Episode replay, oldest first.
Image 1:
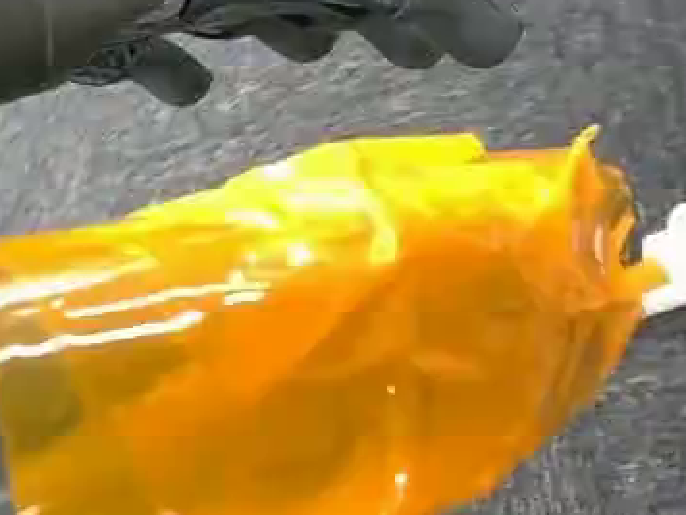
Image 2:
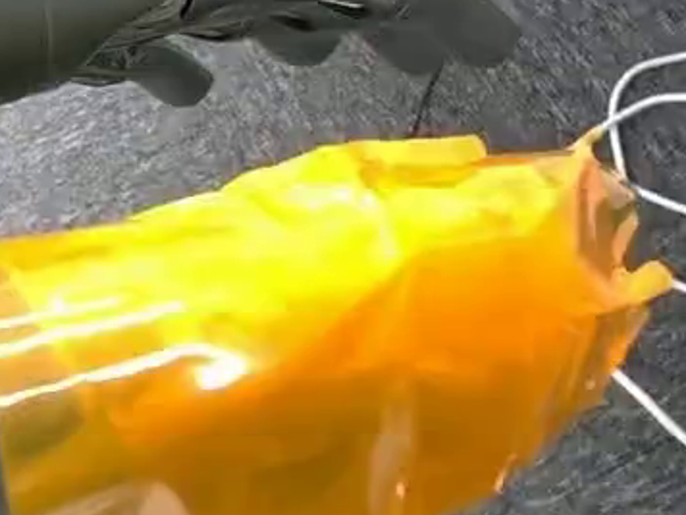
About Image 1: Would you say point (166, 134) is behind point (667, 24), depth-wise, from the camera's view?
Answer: yes
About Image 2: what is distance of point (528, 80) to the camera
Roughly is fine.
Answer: around 97 cm
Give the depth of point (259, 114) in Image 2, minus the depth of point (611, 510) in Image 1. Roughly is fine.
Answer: 55 cm
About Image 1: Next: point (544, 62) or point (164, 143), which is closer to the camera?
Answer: point (544, 62)
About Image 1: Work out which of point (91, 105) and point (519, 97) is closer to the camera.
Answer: point (519, 97)
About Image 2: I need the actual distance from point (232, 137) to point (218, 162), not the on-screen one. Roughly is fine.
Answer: around 4 cm
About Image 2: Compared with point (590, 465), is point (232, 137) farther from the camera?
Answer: yes
